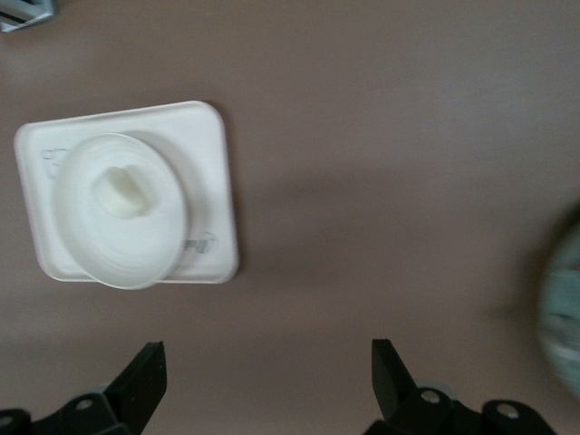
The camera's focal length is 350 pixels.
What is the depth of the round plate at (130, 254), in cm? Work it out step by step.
Real size ≈ 20.0 cm
Edges: (81, 144), (160, 279)
Apparent size = sqrt((160 - 81)^2 + (279 - 144)^2) = 156 px
Depth = focal length * real size / apparent size = 350 * 20.0 / 156 = 44.9 cm
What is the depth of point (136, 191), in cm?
44.0
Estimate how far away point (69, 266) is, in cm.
49.3
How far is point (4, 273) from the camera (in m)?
0.53
